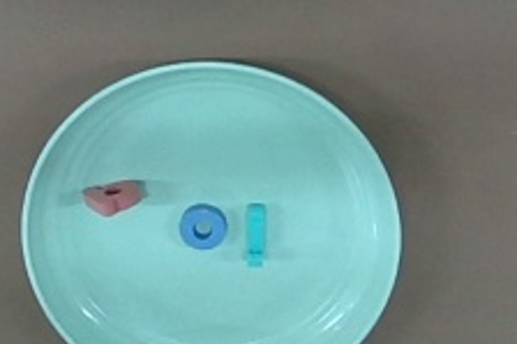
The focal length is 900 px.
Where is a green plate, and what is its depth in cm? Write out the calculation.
Location: (190, 324)
Edge pixels: (24, 233), (400, 233)
Apparent size = 400 - 24 = 376 px
Actual size ~ 19.7 cm
Depth = focal length * actual size / apparent size = 900 * 19.7 / 376 = 47.2 cm
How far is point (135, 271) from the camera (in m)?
0.492
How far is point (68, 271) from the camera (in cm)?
48.5
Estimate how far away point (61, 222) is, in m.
0.478
